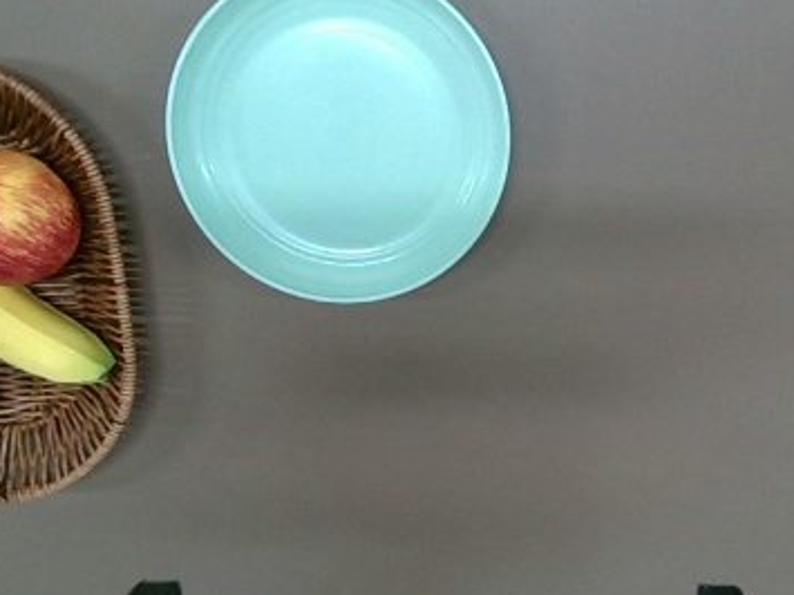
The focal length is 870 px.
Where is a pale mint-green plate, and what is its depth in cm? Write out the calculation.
Pixel: (338, 110)
Edge pixels: (166, 130), (508, 130)
Size in the image = 508 - 166 = 342 px
Real size ≈ 19.8 cm
Depth = focal length * real size / size in the image = 870 * 19.8 / 342 = 50.4 cm
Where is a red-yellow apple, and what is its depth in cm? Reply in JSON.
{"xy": [1, 220], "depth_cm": 45.8}
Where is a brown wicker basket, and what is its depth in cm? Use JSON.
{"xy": [39, 435], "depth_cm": 56.1}
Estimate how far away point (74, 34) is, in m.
0.51
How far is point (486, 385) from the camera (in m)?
0.57
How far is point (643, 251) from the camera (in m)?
0.55
